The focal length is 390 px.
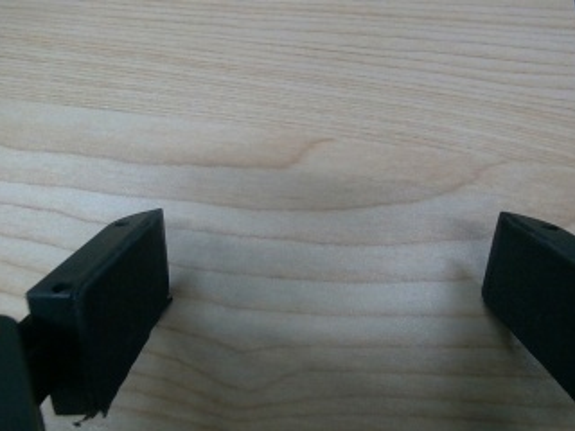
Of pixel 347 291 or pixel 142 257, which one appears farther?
pixel 347 291

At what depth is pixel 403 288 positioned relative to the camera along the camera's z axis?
10.2 cm

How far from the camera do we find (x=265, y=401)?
0.089 metres

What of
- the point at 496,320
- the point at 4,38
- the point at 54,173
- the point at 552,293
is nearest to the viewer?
the point at 552,293

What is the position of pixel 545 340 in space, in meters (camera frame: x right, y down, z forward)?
(0.048, 0.023, 0.072)

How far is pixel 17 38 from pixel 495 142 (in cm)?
17.6

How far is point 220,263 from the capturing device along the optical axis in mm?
105

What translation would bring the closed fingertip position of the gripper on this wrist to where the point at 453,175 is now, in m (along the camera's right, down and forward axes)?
(0.042, -0.019, 0.005)

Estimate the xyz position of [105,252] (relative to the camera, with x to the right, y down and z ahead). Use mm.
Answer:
(-32, 7, 69)

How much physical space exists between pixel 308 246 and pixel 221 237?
24 millimetres

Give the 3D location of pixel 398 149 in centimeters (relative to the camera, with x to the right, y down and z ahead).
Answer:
(3.5, -2.1, 12.2)

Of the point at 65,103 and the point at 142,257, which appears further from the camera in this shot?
the point at 65,103

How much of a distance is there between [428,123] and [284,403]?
9.5cm

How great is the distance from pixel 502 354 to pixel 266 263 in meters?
0.062

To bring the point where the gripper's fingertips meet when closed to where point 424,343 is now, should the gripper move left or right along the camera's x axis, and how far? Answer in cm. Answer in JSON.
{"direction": "right", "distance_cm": 2.5}

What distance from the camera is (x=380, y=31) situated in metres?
0.148

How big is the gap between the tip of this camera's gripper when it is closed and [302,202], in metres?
0.011

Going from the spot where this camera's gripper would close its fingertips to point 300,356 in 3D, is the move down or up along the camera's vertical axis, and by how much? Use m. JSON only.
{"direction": "down", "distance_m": 0.028}

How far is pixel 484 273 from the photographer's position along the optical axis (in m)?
0.102

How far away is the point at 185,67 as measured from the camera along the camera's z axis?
0.458ft

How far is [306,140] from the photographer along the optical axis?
124mm

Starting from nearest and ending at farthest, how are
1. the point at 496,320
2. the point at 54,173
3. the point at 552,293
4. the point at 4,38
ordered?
the point at 552,293 < the point at 496,320 < the point at 54,173 < the point at 4,38

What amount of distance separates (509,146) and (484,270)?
4.4 cm

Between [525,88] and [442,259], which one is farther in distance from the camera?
[525,88]

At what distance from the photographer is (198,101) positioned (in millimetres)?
132

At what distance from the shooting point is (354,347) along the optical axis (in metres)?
0.095

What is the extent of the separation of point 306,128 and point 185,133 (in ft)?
0.127
